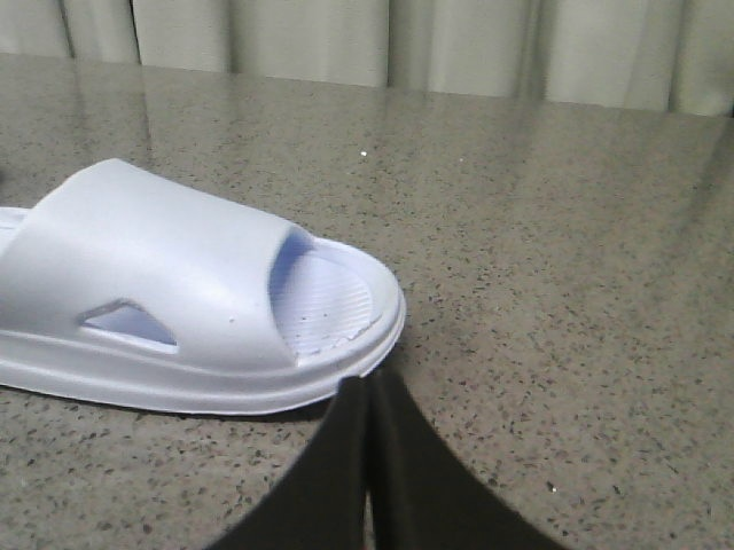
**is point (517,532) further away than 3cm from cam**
Yes

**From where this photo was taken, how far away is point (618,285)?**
27.9cm

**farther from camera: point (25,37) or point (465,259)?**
Point (25,37)

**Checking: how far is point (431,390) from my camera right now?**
20.7cm

